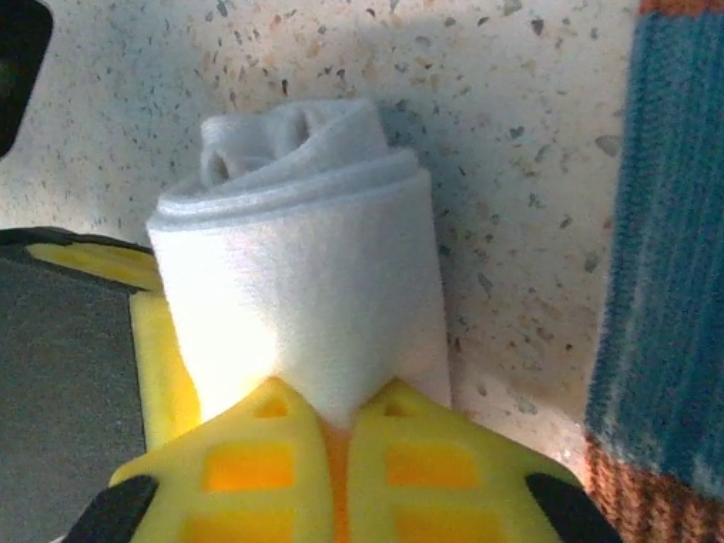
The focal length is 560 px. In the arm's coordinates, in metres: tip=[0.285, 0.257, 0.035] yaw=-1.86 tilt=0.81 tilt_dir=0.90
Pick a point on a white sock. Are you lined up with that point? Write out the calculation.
White sock: pixel (301, 271)
Where the gripper would land, going straight down: (432, 360)
Error right in the image ≈ 0.001 m
Error up in the image ≈ 0.026 m
Image right, in the arm's axes = (cos(yaw), sin(yaw)) = (cos(-1.86), sin(-1.86)) = (-0.285, -0.958)
Image up, in the arm's axes = (-sin(yaw), cos(yaw)) = (0.958, -0.285)
Move = error right × image right + error up × image up = 0.001 × (-0.285, -0.958) + 0.026 × (0.958, -0.285) = (0.025, -0.008) m
Goal = tip + move = (0.285, 0.257) + (0.025, -0.008) = (0.310, 0.249) m
Distance to move = √(0.025² + (-0.008)²) = 0.026 m
Lined up (within 0.02 m)? 0.026 ≥ 0.02, so no
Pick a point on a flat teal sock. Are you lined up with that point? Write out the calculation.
Flat teal sock: pixel (701, 171)
Where the gripper would land, going straight down: (432, 360)
Error right in the image ≈ 0.046 m
Error up in the image ≈ 0.043 m
Image right, in the arm's axes = (cos(yaw), sin(yaw)) = (cos(-1.86), sin(-1.86)) = (-0.285, -0.958)
Image up, in the arm's axes = (-sin(yaw), cos(yaw)) = (0.958, -0.285)
Move = error right × image right + error up × image up = 0.046 × (-0.285, -0.958) + 0.043 × (0.958, -0.285) = (0.028, -0.056) m
Goal = tip + move = (0.285, 0.257) + (0.028, -0.056) = (0.313, 0.201) m
Distance to move = √(0.028² + (-0.056)²) = 0.063 m
Lined up (within 0.02 m)? 0.063 ≥ 0.02, so no
